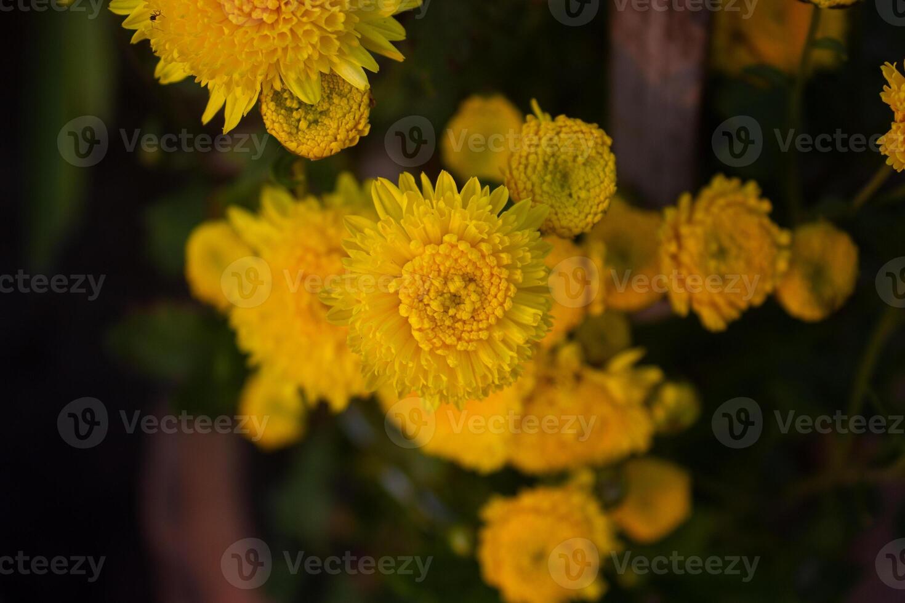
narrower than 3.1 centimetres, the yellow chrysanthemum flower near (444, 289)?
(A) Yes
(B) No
(B) No
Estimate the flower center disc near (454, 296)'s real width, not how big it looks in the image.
2.3 centimetres
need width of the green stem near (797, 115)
0.3 centimetres
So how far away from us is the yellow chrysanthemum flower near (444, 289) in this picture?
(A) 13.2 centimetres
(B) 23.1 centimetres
(B) 23.1 centimetres
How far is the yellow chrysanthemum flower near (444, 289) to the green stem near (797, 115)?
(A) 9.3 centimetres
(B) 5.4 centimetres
(A) 9.3 centimetres
